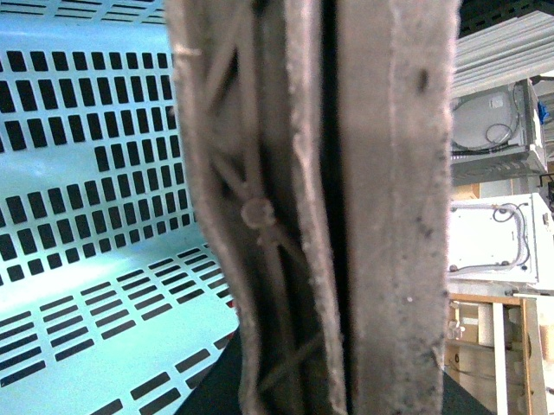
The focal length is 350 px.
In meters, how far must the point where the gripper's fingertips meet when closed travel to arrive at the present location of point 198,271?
0.233

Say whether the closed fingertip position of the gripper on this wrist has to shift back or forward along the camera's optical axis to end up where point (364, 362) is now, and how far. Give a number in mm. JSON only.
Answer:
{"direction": "back", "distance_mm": 44}

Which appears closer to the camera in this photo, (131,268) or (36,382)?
(36,382)

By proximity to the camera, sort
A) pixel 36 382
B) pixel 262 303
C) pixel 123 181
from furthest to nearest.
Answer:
pixel 123 181 → pixel 36 382 → pixel 262 303

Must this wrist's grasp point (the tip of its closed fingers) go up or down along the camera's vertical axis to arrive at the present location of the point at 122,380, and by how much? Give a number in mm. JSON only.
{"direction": "down", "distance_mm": 85}

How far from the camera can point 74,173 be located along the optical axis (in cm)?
27.3

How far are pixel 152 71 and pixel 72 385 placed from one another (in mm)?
241

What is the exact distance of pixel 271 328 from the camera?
6.4 cm

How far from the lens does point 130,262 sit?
31.8 centimetres

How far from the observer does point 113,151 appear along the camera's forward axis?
28.6 cm

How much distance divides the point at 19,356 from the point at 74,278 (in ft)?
0.233

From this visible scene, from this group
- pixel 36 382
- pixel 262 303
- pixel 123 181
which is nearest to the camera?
pixel 262 303

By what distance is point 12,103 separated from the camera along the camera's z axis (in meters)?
0.241

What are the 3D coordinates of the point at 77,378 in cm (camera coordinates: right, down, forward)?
(-12.7, 10.6, 21.8)

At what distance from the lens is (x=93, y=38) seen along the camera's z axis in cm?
25.4

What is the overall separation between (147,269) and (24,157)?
13.3 cm

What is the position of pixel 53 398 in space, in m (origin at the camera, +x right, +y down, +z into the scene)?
(-0.135, 0.112, 0.206)

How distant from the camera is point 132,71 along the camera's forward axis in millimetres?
278

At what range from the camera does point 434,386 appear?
5.8 centimetres

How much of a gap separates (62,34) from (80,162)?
91 millimetres

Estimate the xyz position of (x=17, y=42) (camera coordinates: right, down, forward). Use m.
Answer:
(-0.174, -0.114, 0.231)

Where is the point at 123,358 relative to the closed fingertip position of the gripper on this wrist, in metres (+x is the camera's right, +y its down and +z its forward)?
(-0.112, 0.077, 0.130)

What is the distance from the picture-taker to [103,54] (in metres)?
0.261

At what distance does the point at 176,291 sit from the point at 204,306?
3.3cm

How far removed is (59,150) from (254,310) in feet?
0.873

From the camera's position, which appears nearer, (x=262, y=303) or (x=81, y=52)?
(x=262, y=303)

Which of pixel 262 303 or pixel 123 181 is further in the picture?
pixel 123 181
